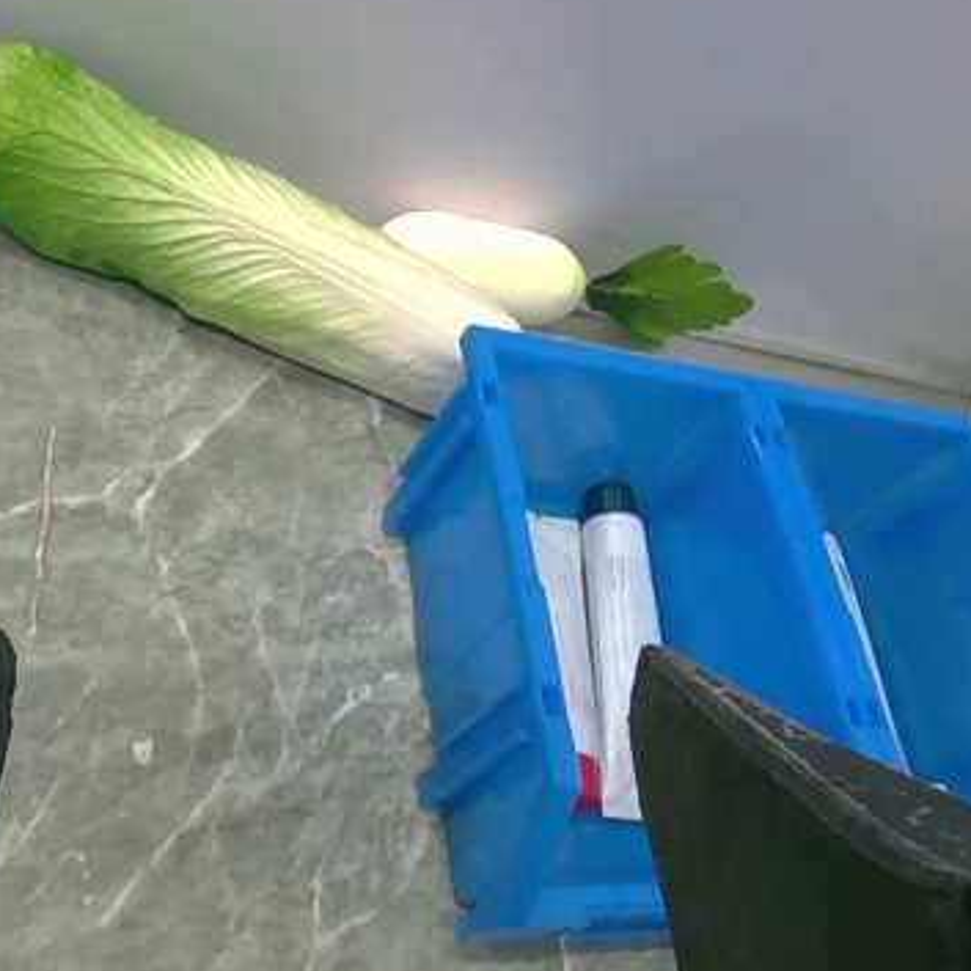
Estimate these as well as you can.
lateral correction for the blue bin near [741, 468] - Right
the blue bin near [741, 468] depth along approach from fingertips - 26.5cm
